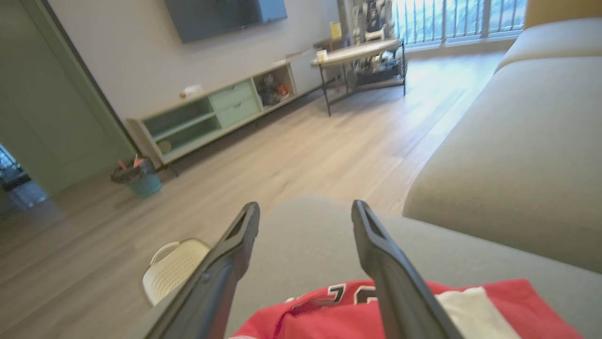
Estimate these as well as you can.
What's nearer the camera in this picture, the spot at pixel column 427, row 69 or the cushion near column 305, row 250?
cushion near column 305, row 250
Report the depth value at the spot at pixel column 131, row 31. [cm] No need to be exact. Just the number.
160
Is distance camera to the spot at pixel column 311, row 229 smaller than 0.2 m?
nope
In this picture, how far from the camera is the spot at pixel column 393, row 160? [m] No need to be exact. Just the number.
1.18
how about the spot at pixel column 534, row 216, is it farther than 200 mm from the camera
yep
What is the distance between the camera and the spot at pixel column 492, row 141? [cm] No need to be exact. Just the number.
57
